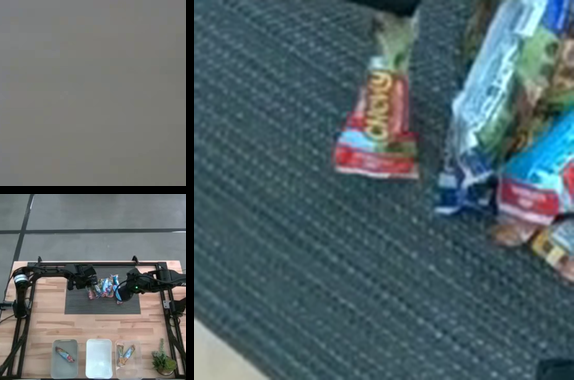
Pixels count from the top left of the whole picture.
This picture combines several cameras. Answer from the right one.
Ranking the red-and-green bar at [384, 109] and the point at [257, 112] by distance from the camera, which comes out farther?
Answer: The point at [257, 112]
What distance is the point at [528, 358] from the camera at, in inches? No need to be exact. Say it as you would aloud.
Answer: Fourteen inches
For this image, determine the depth of the point at [295, 278]. [inches] No need to be exact. Say it as you would aloud.
Answer: Sixteen inches
What depth does the camera see the point at [358, 145] at, in inches? No need to be exact. Say it as you would aloud.
Answer: Fifteen inches
